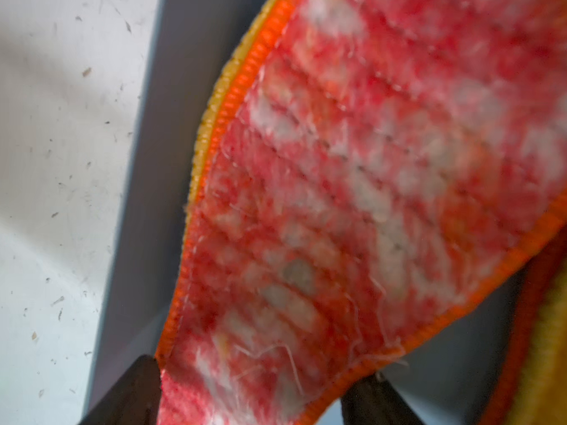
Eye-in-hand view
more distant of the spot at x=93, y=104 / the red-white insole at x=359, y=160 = the spot at x=93, y=104
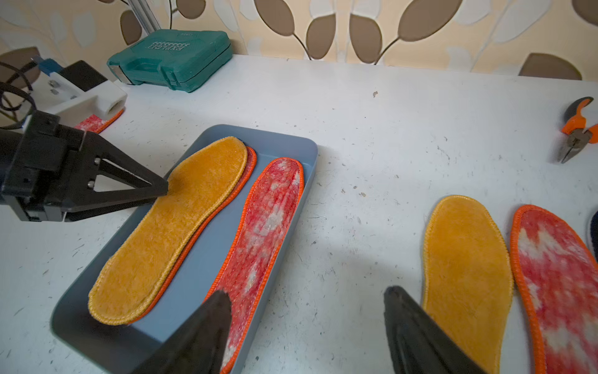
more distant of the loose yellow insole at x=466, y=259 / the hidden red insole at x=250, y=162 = the hidden red insole
